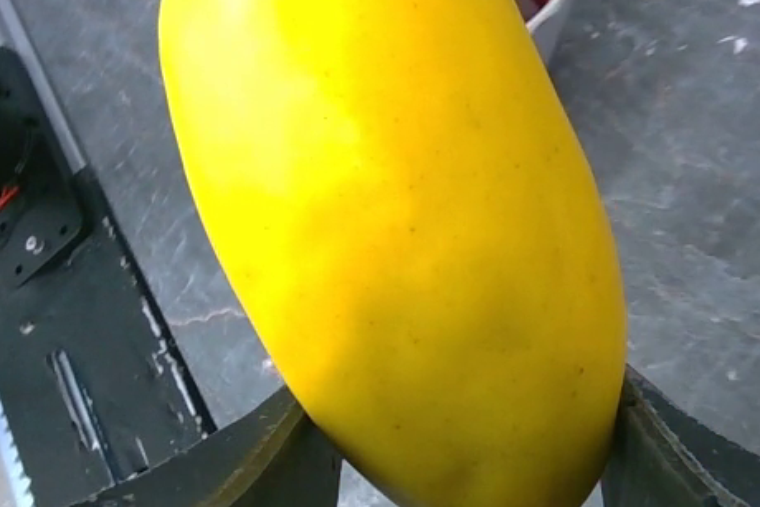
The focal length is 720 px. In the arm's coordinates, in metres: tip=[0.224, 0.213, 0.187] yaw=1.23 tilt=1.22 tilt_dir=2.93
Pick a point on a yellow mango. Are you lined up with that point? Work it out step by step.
Yellow mango: at (392, 180)
Going straight down, the gripper lands at: (471, 371)
Gap right in the image ≈ 0.013 m (measured in the arm's xy plane; from this camera angle, the point appears left of the landing spot)
Gap up in the image ≈ 0.010 m
Image right, in the arm's axes = (cos(yaw), sin(yaw)) = (cos(1.23), sin(1.23)) = (0.334, 0.942)
Image up, in the arm's axes = (-sin(yaw), cos(yaw)) = (-0.942, 0.334)
Move = gap right × image right + gap up × image up = 0.013 × (0.334, 0.942) + 0.010 × (-0.942, 0.334) = (-0.005, 0.016) m
Target = tip + move = (0.224, 0.213) + (-0.005, 0.016) = (0.219, 0.229) m
Distance to move = √((-0.005)² + 0.016²) = 0.017 m
Lined up (within 0.02 m)? 0.017 < 0.02, so yes
